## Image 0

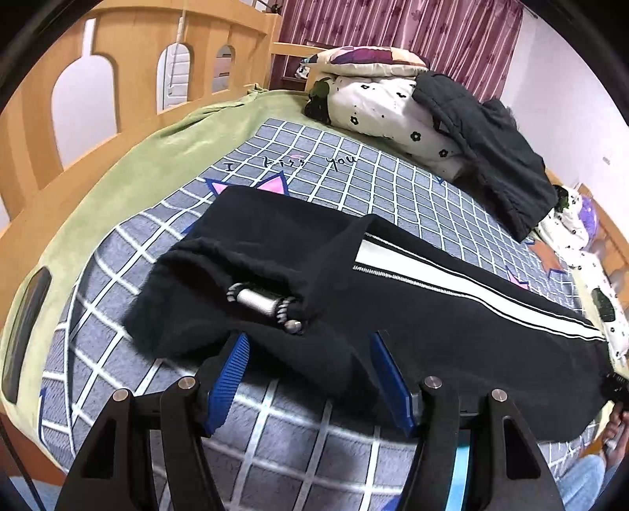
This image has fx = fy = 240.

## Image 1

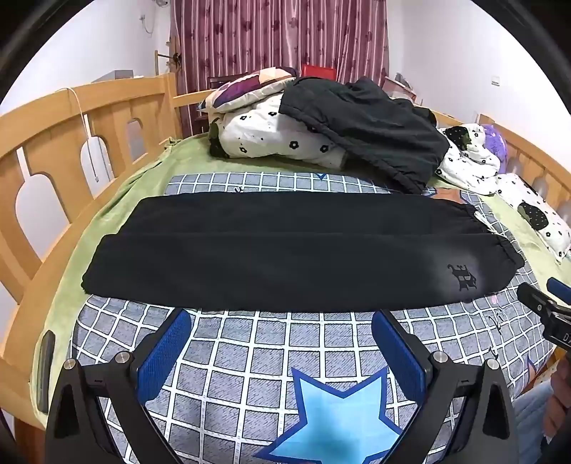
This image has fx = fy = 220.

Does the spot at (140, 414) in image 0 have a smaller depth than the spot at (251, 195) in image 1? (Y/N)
Y
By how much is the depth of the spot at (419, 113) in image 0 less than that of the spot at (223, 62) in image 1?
1096mm
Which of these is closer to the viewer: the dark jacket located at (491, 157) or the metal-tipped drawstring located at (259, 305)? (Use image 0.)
The metal-tipped drawstring
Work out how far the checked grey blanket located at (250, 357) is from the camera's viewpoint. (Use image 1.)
228mm
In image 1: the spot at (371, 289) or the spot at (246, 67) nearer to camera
The spot at (371, 289)
